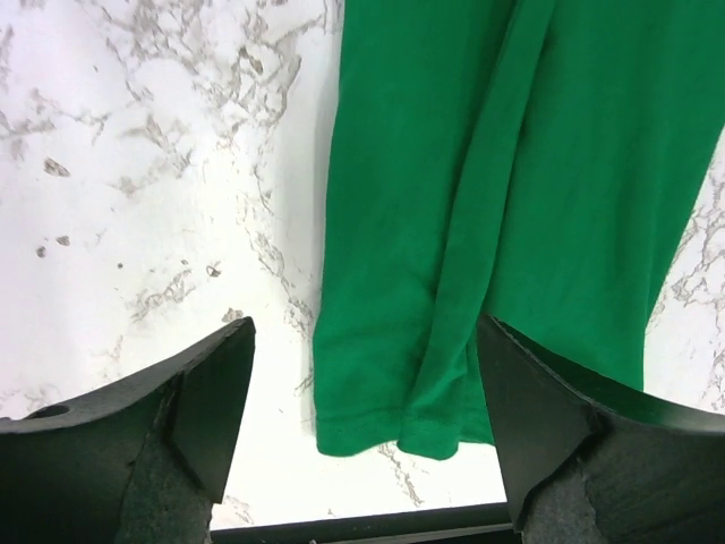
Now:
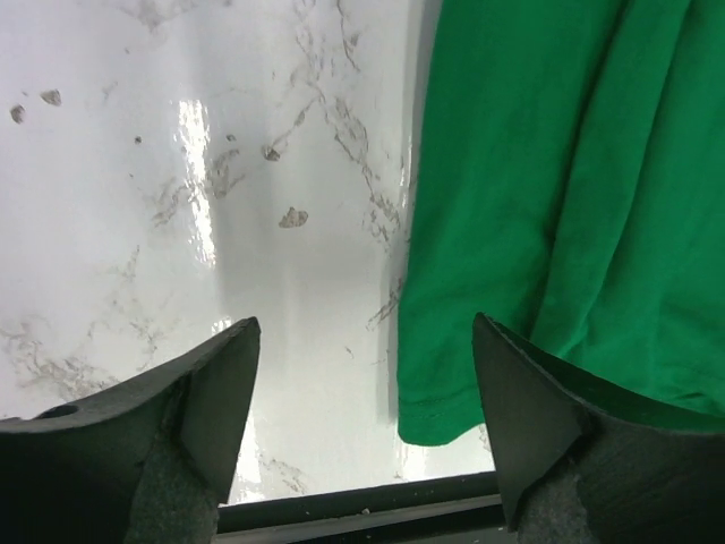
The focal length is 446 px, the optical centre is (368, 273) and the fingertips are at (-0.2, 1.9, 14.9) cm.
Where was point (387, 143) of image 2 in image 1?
[299, 262]
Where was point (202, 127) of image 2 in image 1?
[164, 256]
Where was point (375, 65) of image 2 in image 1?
[285, 210]
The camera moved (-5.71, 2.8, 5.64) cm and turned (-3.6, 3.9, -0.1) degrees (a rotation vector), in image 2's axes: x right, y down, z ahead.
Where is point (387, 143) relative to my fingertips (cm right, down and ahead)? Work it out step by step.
Match in image 1: (299, 262)
Lens distortion: small
Corrected for the turn = (299, 262) rotated by (3.6, -3.9, 0.1) degrees = (267, 233)
Parallax in x = 267 - 387 = -120 px
Pixels from centre = 267 - 368 = -101 px
Depth = (focal length × move right - pixels from centre × move ahead) / parallax = (446 × (-5.71) - (-101) × 5.64) / (-120) = (-2546.66 - (-569.64)) / (-120) = -1977.02 / (-120) = 16.5 cm
Right of the camera = (x - centre x) × depth / focal length = (387 - 368) × 16.5 / 446 = 0.7 cm
Down from the camera = (y - centre y) × depth / focal length = (143 - 273) × 16.5 / 446 = -4.8 cm
From the fingertips = (right, down, depth) - fingertips = (0.7, -4.8, 16.5) - (-0.2, 1.9, 14.9) = (0.9, -6.7, 1.6) cm
Between the fingers? no
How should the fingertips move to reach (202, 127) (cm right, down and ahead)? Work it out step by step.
Match in image 1: (164, 256)
Lens distortion: small
Corrected for the turn = (164, 256) rotated by (3.6, -3.9, 0.1) degrees = (125, 226)
Parallax in y = 226 - 127 = 99 px
Pixels from centre = 226 - 273 = -47 px
Depth = (focal length × move down - pixels from centre × move ahead) / parallax = (446 × 2.8 - (-47) × 5.64) / 99 = (1248.8 - (-265.08)) / 99 = 1513.88 / 99 = 15.3 cm
Right of the camera = (x - centre x) × depth / focal length = (202 - 368) × 15.3 / 446 = -5.7 cm
Down from the camera = (y - centre y) × depth / focal length = (127 - 273) × 15.3 / 446 = -5.0 cm
From the fingertips = (right, down, depth) - fingertips = (-5.7, -5.0, 15.3) - (-0.2, 1.9, 14.9) = (-5.5, -6.9, 0.4) cm
Between the fingers? no
